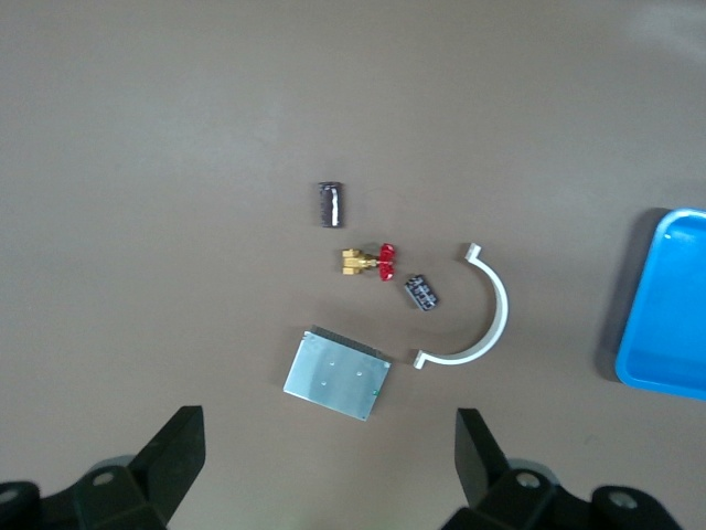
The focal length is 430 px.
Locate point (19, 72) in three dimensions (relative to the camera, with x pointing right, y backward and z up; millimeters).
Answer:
(-465, -586, 272)

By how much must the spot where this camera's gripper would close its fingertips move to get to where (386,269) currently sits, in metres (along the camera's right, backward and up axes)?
(0.051, -0.419, 0.062)

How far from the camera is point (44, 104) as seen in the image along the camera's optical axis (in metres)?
0.593

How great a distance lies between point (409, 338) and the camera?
64.3 centimetres

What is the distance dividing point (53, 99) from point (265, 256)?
364mm

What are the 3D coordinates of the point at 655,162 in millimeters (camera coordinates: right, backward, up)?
(419, -594, 150)

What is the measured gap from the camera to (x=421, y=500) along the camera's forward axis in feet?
2.256

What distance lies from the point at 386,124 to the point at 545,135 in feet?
0.726

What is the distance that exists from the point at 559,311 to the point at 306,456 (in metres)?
0.451

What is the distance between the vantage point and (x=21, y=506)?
9.5 centimetres

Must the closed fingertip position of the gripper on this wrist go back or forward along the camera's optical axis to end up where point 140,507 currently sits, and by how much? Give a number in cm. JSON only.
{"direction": "back", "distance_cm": 7.6}

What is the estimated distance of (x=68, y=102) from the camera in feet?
1.943

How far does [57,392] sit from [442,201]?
0.662m

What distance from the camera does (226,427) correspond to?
26.45 inches

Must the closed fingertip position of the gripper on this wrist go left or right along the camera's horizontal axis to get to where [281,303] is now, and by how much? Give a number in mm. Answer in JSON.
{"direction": "left", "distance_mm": 101}

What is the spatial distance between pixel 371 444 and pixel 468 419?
0.577 m

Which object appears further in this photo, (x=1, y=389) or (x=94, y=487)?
(x=1, y=389)

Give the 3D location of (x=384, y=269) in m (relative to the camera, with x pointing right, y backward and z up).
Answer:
(0.038, -0.582, 0.000)

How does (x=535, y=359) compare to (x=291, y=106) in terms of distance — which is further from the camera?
(x=535, y=359)

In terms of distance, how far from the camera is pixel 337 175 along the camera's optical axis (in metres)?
0.604

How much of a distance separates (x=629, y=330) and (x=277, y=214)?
52.7 cm

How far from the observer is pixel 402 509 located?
0.691 metres

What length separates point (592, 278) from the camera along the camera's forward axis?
2.043 feet

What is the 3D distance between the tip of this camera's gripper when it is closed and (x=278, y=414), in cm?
54.0

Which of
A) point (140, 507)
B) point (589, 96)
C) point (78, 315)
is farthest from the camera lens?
point (78, 315)

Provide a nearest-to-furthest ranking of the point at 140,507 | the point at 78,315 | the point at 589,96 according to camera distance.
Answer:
1. the point at 140,507
2. the point at 589,96
3. the point at 78,315

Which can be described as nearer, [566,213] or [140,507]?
[140,507]
